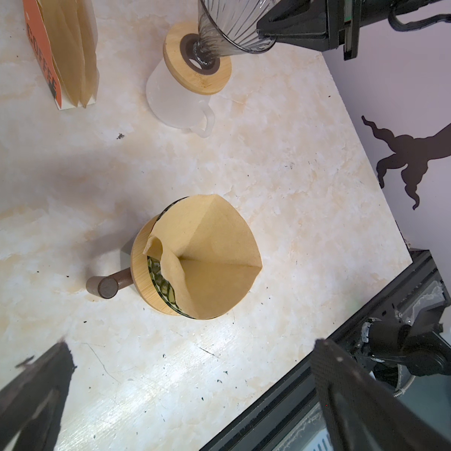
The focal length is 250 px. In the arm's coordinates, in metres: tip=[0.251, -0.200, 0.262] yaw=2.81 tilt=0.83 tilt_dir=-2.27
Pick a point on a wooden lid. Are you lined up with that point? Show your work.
Wooden lid: at (205, 83)
Going straight down, the gripper lands at: (115, 317)
Offset right in the image: about 0.083 m
Offset up in the image: about 0.276 m
Image right, in the arm's axes = (cos(yaw), sin(yaw)) = (cos(2.81), sin(2.81)) = (-0.946, 0.326)
Image up, in the arm's axes = (-sin(yaw), cos(yaw)) = (-0.326, -0.946)
Move = offset right * image right + offset up * image up = 0.083 * (-0.946, 0.326) + 0.276 * (-0.326, -0.946) = (-0.168, -0.234) m
Target = tip + move = (0.251, -0.200) + (-0.168, -0.234) = (0.083, -0.434) m
Distance to move = sqrt((-0.168)^2 + (-0.234)^2) = 0.288 m
Lined up (within 0.02 m)? 0.288 >= 0.02, so no
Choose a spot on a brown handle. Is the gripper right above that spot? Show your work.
Brown handle: at (102, 287)
Going straight down, the gripper lands at: (115, 317)
Offset right in the image: about -0.023 m
Offset up in the image: about 0.030 m
Image right, in the arm's axes = (cos(yaw), sin(yaw)) = (cos(2.81), sin(2.81)) = (-0.946, 0.326)
Image up, in the arm's axes = (-sin(yaw), cos(yaw)) = (-0.326, -0.946)
Move = offset right * image right + offset up * image up = -0.023 * (-0.946, 0.326) + 0.030 * (-0.326, -0.946) = (0.012, -0.036) m
Target = tip + move = (0.251, -0.200) + (0.012, -0.036) = (0.263, -0.236) m
Distance to move = sqrt(0.012^2 + (-0.036)^2) = 0.038 m
Lined up (within 0.02 m)? 0.038 >= 0.02, so no
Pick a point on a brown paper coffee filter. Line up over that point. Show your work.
Brown paper coffee filter: at (203, 245)
Going straight down, the gripper lands at: (115, 317)
Offset right in the image: about 0.067 m
Offset up in the image: about 0.069 m
Image right, in the arm's axes = (cos(yaw), sin(yaw)) = (cos(2.81), sin(2.81)) = (-0.946, 0.326)
Image up, in the arm's axes = (-sin(yaw), cos(yaw)) = (-0.326, -0.946)
Move = offset right * image right + offset up * image up = 0.067 * (-0.946, 0.326) + 0.069 * (-0.326, -0.946) = (-0.086, -0.043) m
Target = tip + move = (0.251, -0.200) + (-0.086, -0.043) = (0.165, -0.243) m
Distance to move = sqrt((-0.086)^2 + (-0.043)^2) = 0.096 m
Lined up before the move (within 0.02 m)? 0.096 >= 0.02, so no
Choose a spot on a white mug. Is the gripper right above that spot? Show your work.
White mug: at (180, 107)
Going straight down, the gripper lands at: (115, 317)
Offset right in the image: about 0.066 m
Offset up in the image: about 0.275 m
Image right, in the arm's axes = (cos(yaw), sin(yaw)) = (cos(2.81), sin(2.81)) = (-0.946, 0.326)
Image up, in the arm's axes = (-sin(yaw), cos(yaw)) = (-0.326, -0.946)
Move = offset right * image right + offset up * image up = 0.066 * (-0.946, 0.326) + 0.275 * (-0.326, -0.946) = (-0.152, -0.239) m
Target = tip + move = (0.251, -0.200) + (-0.152, -0.239) = (0.099, -0.439) m
Distance to move = sqrt((-0.152)^2 + (-0.239)^2) = 0.283 m
Lined up (within 0.02 m)? 0.283 >= 0.02, so no
